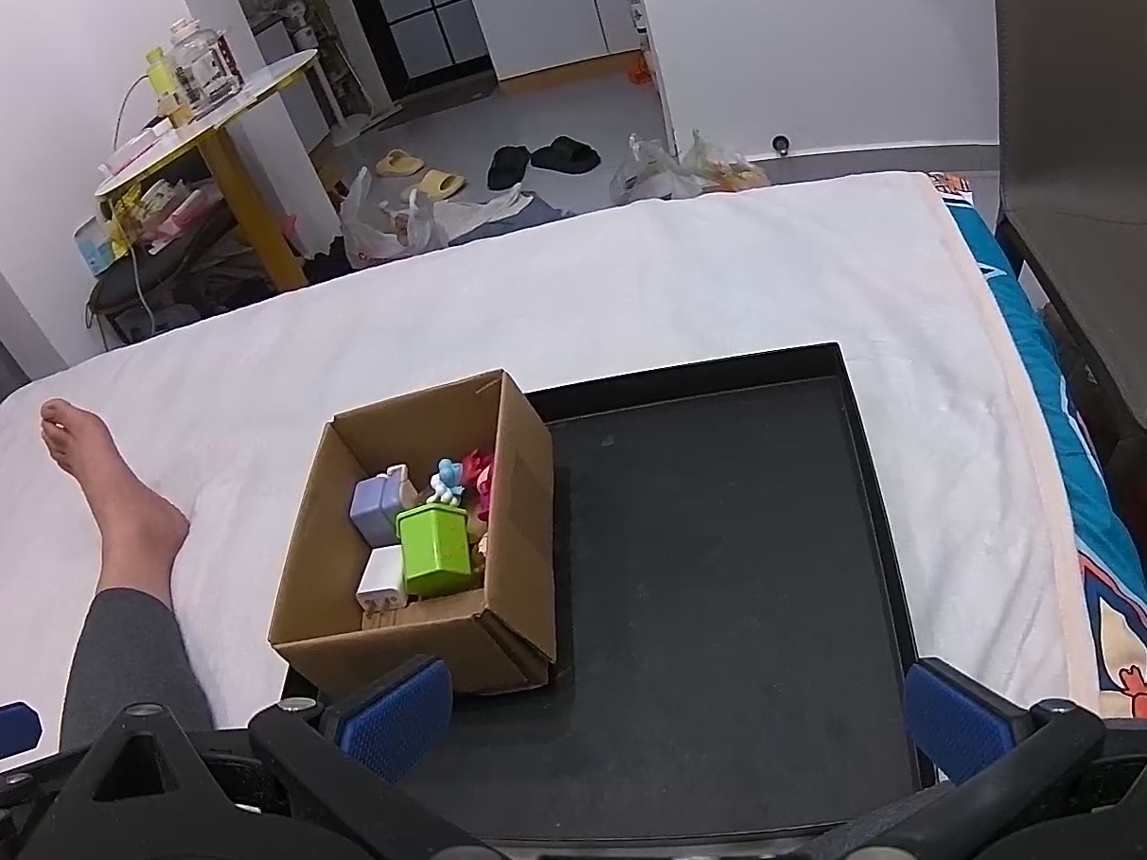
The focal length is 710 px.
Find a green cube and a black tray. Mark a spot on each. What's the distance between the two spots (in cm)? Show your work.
Green cube: pixel (431, 531), depth ≈ 44.6 cm
Black tray: pixel (731, 612), depth ≈ 43.5 cm
Difference in the image plane ≈ 20.2 cm
Depth difference = 44.6 − 43.5 = 1.1 cm
Distance = √(difference in the image plane² + depth difference²) = √(20.2² + 1.1²) = 20.2 cm
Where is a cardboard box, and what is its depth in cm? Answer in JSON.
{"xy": [494, 634], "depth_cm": 36.0}
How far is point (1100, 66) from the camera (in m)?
0.626
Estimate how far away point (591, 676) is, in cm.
42.5
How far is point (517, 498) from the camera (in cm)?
42.3
